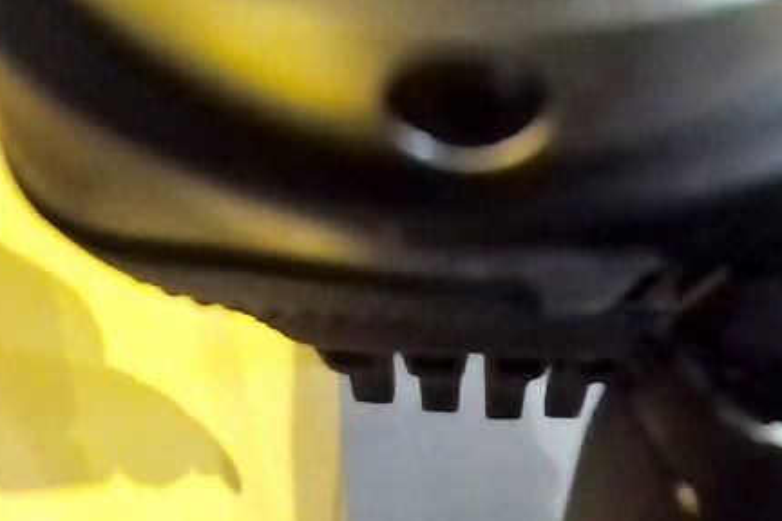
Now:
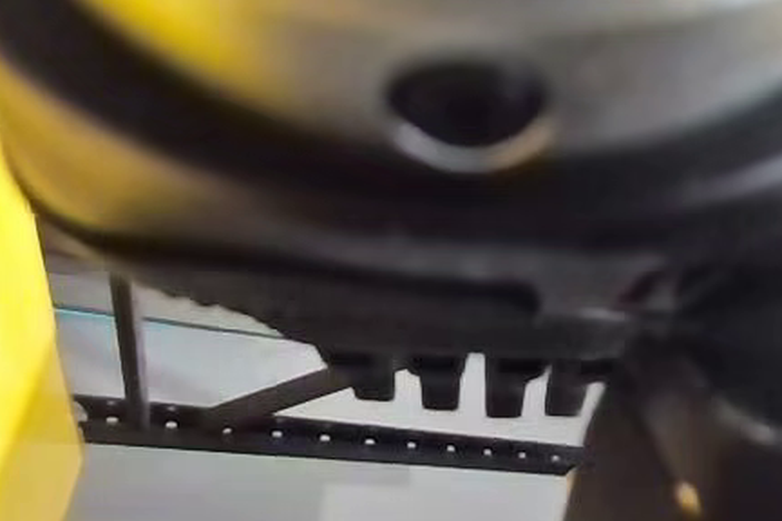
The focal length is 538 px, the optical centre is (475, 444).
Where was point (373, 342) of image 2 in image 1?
on the gripper
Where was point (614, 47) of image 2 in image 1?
moved
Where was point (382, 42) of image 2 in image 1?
moved
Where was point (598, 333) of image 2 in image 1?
on the gripper
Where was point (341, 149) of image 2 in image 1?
moved
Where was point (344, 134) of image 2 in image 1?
moved
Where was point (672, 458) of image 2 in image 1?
on the gripper
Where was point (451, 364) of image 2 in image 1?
on the gripper
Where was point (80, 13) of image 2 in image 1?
on the gripper
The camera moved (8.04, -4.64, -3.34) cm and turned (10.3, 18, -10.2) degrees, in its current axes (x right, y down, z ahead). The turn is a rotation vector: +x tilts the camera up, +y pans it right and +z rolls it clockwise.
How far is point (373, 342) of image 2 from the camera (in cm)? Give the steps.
In image 1: it moves with the camera, so can't triangulate
Depth by eye ≈ 7.4 cm
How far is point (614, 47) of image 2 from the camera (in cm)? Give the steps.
In image 1: it moved, so can't triangulate
Depth by eye ≈ 4.3 cm
